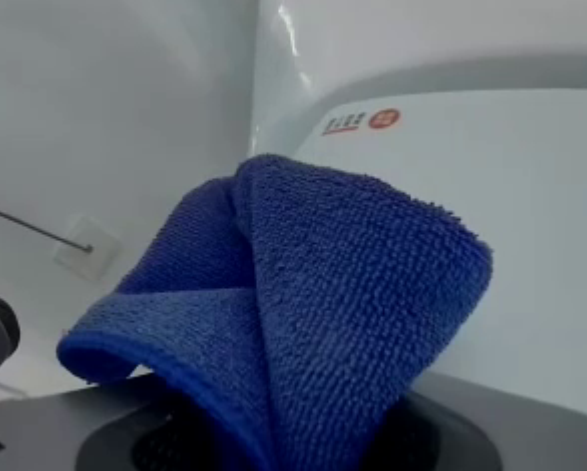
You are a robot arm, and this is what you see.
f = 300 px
* **pixel of the cloth:** (295, 307)
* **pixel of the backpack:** Not in view
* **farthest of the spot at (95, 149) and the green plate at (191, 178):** Green plate not found
* **farther from viewpoint the spot at (203, 117) vs the spot at (109, 189):** spot at (203, 117)
